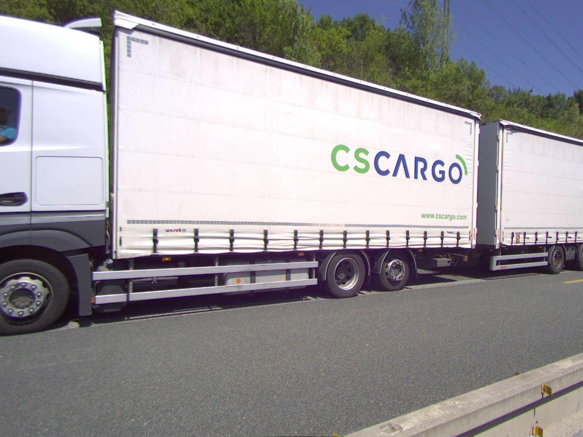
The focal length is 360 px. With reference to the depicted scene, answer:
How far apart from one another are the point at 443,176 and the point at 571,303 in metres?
3.37

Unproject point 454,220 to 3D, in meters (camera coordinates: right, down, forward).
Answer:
(3.81, 0.05, 8.17)

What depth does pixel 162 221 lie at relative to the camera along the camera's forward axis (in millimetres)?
5210

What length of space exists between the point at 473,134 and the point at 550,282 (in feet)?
12.9

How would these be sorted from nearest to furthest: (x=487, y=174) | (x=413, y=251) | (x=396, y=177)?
1. (x=396, y=177)
2. (x=413, y=251)
3. (x=487, y=174)

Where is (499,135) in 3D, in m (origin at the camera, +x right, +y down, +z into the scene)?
(5.31, -2.03, 8.93)

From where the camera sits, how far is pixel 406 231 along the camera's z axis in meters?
7.49

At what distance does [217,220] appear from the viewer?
18.2 ft

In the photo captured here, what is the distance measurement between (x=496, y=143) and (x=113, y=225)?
8.79m

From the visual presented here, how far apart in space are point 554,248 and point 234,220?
401 inches

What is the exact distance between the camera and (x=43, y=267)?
15.0 feet

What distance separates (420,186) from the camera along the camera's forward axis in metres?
7.61

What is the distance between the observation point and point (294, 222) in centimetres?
619

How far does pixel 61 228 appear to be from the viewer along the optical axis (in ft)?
15.3

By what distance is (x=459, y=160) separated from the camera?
8.22 meters

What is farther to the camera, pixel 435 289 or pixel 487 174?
pixel 487 174

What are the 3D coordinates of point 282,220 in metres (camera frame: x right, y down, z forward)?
(-0.13, 0.04, 6.08)

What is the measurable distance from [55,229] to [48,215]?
192 mm

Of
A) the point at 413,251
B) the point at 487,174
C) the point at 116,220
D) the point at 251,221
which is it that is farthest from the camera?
the point at 487,174

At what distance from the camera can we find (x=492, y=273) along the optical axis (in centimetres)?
967

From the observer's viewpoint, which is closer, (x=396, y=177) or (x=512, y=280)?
(x=396, y=177)

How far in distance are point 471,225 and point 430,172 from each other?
6.11 ft

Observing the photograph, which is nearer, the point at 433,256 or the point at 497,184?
the point at 433,256
